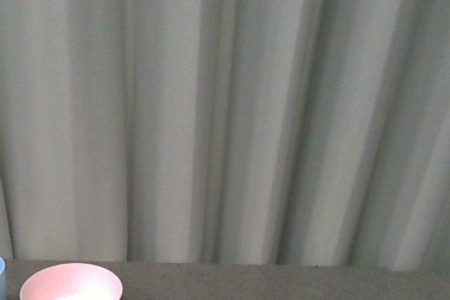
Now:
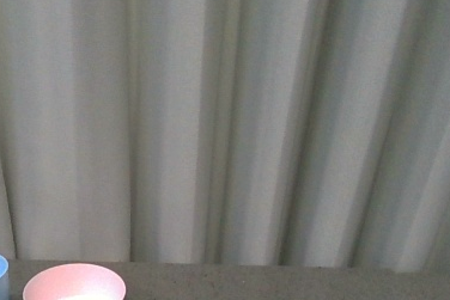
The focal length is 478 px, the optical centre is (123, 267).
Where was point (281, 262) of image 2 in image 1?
[278, 261]
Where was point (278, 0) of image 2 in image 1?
[273, 0]
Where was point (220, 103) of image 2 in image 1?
[216, 102]
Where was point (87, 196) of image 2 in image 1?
[84, 196]
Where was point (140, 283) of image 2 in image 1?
[137, 283]
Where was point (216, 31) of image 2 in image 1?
[211, 31]
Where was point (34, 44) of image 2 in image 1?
[30, 45]
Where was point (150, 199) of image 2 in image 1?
[146, 198]
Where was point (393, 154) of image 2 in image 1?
[389, 153]
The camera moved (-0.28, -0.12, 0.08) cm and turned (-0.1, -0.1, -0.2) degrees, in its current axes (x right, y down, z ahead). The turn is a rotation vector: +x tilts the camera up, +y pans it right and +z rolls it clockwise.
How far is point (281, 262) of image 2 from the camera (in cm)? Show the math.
Same point in image 1: (278, 261)
Lens distortion: small
With the camera's turn undone = (278, 261) rotated by (0.1, 0.1, 0.2) degrees = (279, 261)
Disparity in x = 279 - 281 = -2 px, too small to triangulate
Depth by eye ~ 74.1 cm
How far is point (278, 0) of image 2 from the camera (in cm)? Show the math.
Same point in image 1: (273, 0)
Lens distortion: small
With the camera's turn undone = (273, 0) rotated by (0.1, 0.1, 0.2) degrees = (275, -1)
Disparity in x = 275 - 278 = -3 px, too small to triangulate
Depth by eye ~ 54.0 cm
